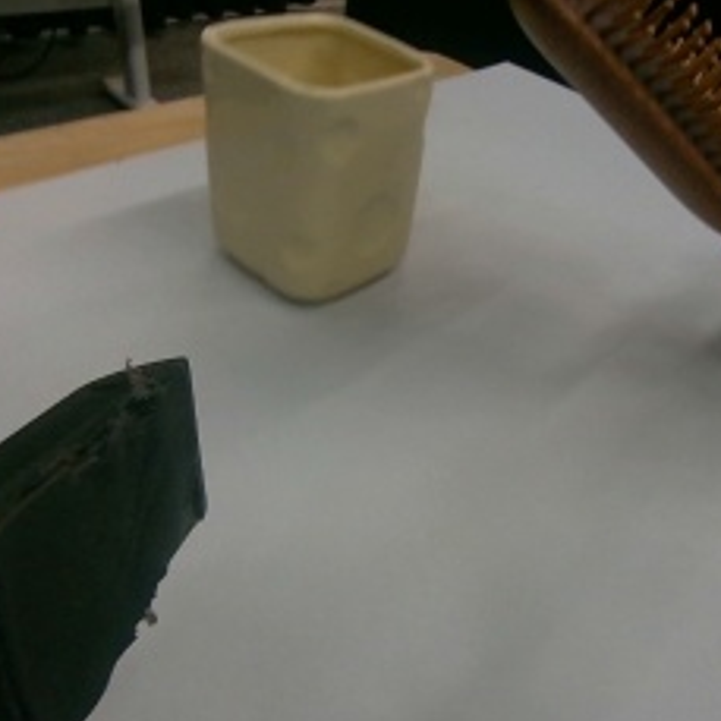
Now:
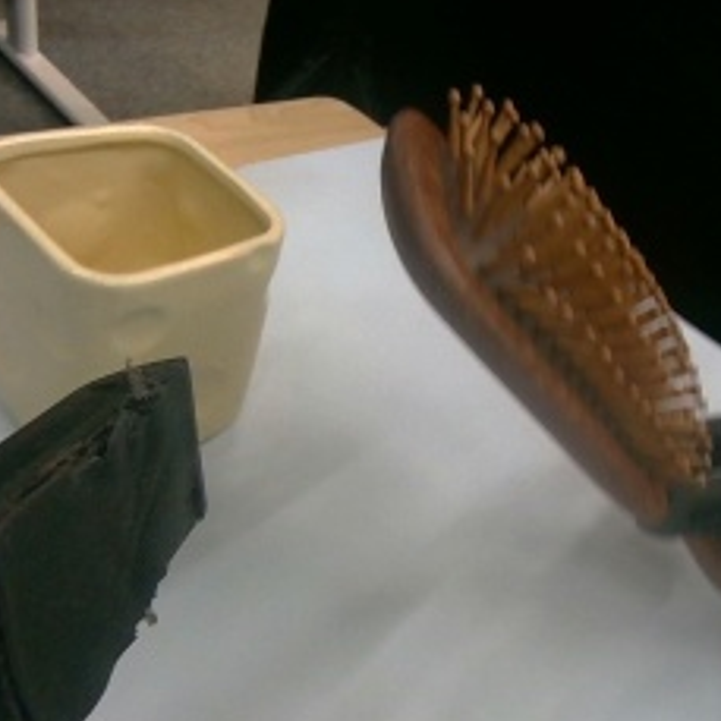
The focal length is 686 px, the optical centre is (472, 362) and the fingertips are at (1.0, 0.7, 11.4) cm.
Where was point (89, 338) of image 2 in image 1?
[306, 151]
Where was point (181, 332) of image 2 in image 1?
[368, 149]
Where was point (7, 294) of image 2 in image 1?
[238, 140]
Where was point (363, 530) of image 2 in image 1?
[517, 335]
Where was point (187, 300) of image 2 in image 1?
[373, 116]
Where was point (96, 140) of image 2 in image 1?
[281, 26]
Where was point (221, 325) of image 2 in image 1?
[395, 150]
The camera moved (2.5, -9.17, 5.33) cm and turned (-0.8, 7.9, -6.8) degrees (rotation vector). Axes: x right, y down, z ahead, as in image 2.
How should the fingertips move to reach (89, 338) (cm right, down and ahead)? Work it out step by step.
Match in image 1: (306, 151)
Lens distortion: small
Corrected for the turn = (306, 151) rotated by (0.8, -7.9, 6.8) degrees = (230, 107)
Disparity in y = 107 - 338 = -231 px
Pixels from centre = 107 - 362 = -255 px
Depth = (focal length * move down - pixels from centre * move ahead) / disparity = (686 * (-9.17) - (-255) * 5.33) / (-231) = (-6290.62 - (-1359.15)) / (-231) = -4931.47 / (-231) = 21.3 cm
Right of the camera = (x - centre x) * depth / focal length = (89 - 472) * 21.3 / 686 = -11.9 cm
Down from the camera = (y - centre y) * depth / focal length = (338 - 362) * 21.3 / 686 = -0.7 cm
From the fingertips = (right, down, depth) - fingertips = (-11.9, -0.7, 21.3) - (1.0, 0.7, 11.4) = (-12.9, -1.4, 9.9) cm
Between the fingers? no
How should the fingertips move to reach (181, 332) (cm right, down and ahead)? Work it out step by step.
Match in image 1: (368, 149)
Lens distortion: small
Corrected for the turn = (368, 149) rotated by (0.8, -7.9, 6.8) degrees = (296, 115)
Disparity in y = 115 - 332 = -217 px
Pixels from centre = 115 - 362 = -247 px
Depth = (focal length * move down - pixels from centre * move ahead) / disparity = (686 * (-9.17) - (-247) * 5.33) / (-217) = (-6290.62 - (-1316.51)) / (-217) = -4974.11 / (-217) = 22.9 cm
Right of the camera = (x - centre x) * depth / focal length = (181 - 472) * 22.9 / 686 = -9.7 cm
Down from the camera = (y - centre y) * depth / focal length = (332 - 362) * 22.9 / 686 = -1.0 cm
From the fingertips = (right, down, depth) - fingertips = (-9.7, -1.0, 22.9) - (1.0, 0.7, 11.4) = (-10.7, -1.7, 11.5) cm
Between the fingers? no
